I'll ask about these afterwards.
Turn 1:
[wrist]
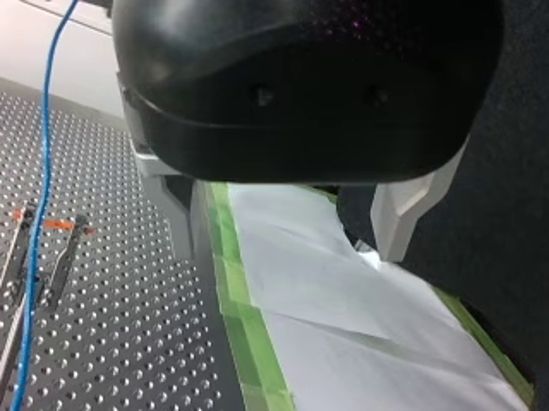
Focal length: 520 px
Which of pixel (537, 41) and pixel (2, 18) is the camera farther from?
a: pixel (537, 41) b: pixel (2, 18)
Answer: b
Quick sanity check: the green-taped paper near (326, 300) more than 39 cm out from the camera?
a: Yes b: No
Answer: a
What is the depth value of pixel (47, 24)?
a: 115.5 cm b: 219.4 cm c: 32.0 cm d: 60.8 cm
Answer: a
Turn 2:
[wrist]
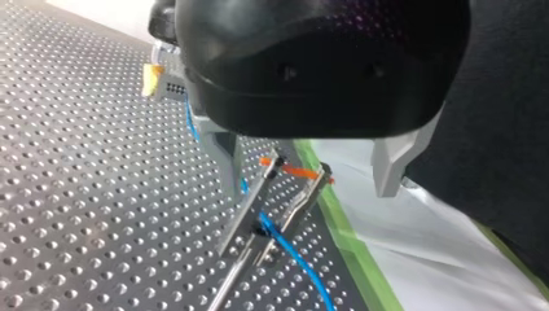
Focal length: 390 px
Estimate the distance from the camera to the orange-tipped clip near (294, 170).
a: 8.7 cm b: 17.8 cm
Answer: b
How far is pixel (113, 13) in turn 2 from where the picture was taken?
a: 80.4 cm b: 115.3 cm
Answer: a
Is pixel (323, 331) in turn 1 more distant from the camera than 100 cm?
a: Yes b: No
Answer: b
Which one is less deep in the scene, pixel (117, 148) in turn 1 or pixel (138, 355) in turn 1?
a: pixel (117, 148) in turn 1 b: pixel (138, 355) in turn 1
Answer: b
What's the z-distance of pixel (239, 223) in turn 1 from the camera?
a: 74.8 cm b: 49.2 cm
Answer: a
